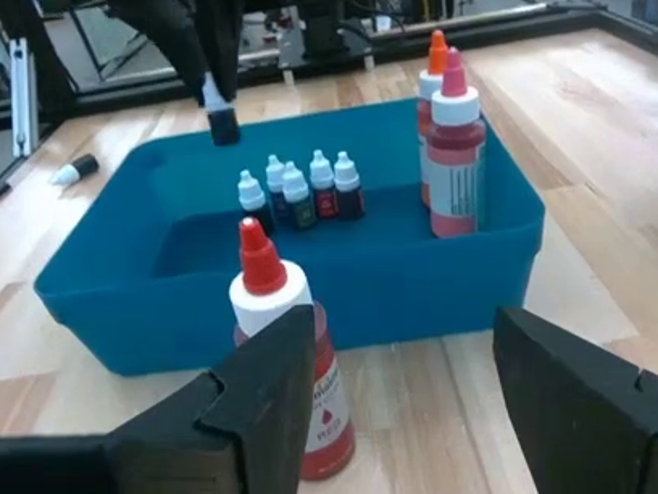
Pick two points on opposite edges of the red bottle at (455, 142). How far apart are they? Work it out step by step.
Physical size ~ 3.3 cm
Edges: (428, 142), (484, 142)
Apparent size = 484 - 428 = 56 px
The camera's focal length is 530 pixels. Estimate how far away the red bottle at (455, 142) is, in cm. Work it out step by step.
Depth = focal length * physical size / apparent size = 530 * 3.3 / 56 = 31.2 cm
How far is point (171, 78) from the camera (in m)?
0.725
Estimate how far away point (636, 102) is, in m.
0.494
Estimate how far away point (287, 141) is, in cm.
39.3
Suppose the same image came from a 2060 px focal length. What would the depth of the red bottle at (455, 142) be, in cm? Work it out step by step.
Depth = focal length * physical size / apparent size = 2060 * 3.3 / 56 = 121.4 cm
